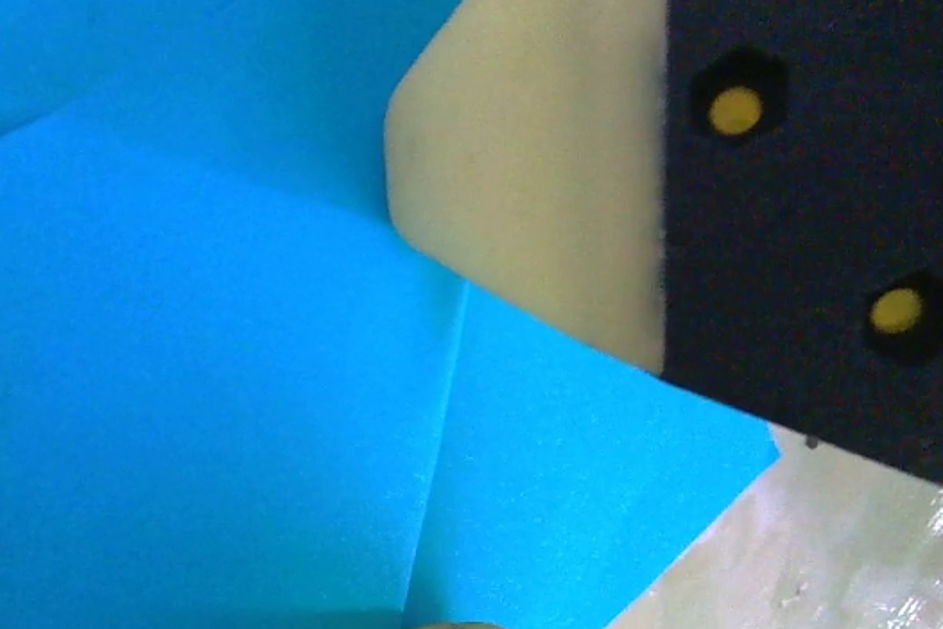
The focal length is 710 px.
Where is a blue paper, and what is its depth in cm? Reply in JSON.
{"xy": [187, 411], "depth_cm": 7.1}
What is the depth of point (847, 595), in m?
0.145
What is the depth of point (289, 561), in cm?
7.9
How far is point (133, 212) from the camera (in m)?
0.065
